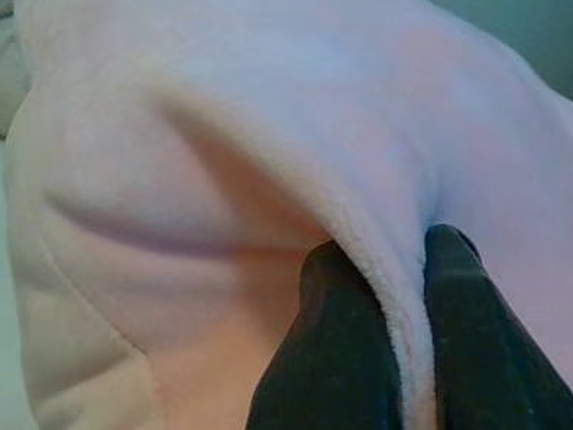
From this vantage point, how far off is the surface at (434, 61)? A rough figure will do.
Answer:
Around 14 cm.
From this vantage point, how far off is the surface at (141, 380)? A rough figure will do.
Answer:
Around 12 cm.
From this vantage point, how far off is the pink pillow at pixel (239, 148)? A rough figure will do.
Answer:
Around 9 cm.
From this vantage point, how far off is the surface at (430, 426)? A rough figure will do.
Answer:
Around 6 cm.
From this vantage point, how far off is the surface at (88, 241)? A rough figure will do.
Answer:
Around 12 cm.
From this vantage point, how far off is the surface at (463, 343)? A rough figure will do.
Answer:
Around 6 cm.
